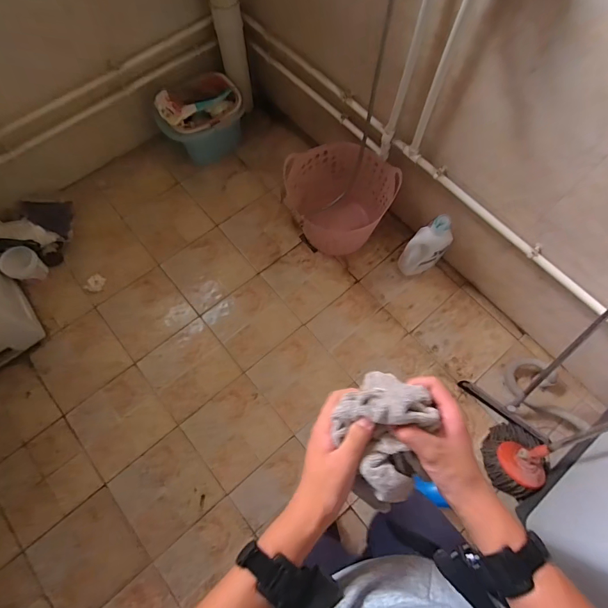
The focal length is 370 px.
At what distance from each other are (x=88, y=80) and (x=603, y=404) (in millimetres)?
2257

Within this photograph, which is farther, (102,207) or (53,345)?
(102,207)

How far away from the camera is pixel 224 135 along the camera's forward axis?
1683 mm

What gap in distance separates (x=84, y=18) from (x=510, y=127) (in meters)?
1.451

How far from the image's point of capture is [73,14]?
4.164 ft

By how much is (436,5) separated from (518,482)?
1388 millimetres

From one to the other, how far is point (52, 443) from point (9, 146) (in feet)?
3.614

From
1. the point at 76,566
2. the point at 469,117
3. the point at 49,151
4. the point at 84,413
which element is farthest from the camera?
the point at 49,151

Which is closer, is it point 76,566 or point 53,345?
point 76,566

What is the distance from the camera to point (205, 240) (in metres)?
1.607

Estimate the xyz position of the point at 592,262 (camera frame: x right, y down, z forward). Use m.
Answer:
(0.808, -0.117, 1.039)

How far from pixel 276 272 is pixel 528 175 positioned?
3.075ft

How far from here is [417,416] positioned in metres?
0.367

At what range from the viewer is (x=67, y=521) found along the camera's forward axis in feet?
3.949

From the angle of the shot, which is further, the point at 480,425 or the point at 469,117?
the point at 480,425

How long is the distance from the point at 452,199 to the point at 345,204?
0.476 meters

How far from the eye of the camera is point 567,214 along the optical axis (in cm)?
102.1

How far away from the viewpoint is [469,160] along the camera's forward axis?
1.148 m

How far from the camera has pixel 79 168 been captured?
1.614 metres

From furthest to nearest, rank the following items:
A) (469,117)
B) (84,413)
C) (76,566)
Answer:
1. (84,413)
2. (76,566)
3. (469,117)

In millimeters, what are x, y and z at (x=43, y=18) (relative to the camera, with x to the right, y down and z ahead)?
(-867, -950, 1238)

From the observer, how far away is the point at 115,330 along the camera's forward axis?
1453 millimetres

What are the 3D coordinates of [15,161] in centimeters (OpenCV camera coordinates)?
(-110.9, -54.7, 142.6)
